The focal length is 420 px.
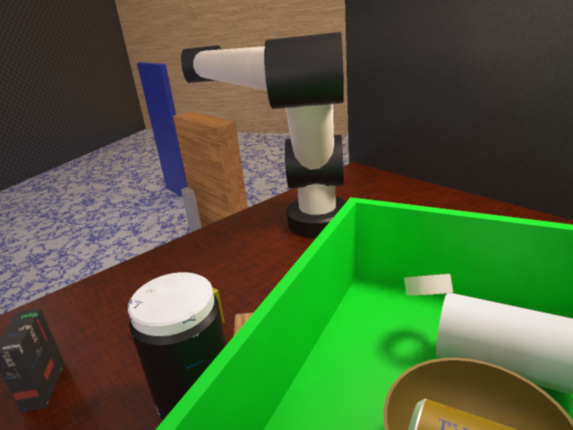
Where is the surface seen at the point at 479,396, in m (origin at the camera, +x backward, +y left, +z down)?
(-0.401, -0.179, 0.169)

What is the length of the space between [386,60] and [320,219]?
378 millimetres

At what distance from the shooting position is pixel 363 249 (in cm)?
59.1

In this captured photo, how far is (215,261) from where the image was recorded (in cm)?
68.8

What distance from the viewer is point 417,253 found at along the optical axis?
555 mm

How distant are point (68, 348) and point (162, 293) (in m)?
0.234

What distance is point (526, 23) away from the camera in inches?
25.72

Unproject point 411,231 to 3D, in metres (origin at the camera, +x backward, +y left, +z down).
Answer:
(-0.545, -0.158, 0.021)

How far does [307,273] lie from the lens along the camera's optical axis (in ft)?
1.473

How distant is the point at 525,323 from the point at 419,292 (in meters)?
0.097

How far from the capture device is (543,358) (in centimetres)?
38.3

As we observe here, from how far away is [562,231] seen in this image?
1.520 ft

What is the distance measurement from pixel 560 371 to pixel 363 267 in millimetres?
268

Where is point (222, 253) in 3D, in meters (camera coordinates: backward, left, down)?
(-0.709, 0.108, 0.064)

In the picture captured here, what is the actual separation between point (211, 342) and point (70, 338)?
27.5 cm

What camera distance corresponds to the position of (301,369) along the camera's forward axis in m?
0.468

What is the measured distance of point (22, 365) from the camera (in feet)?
1.382

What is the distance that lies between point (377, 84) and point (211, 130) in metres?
1.124
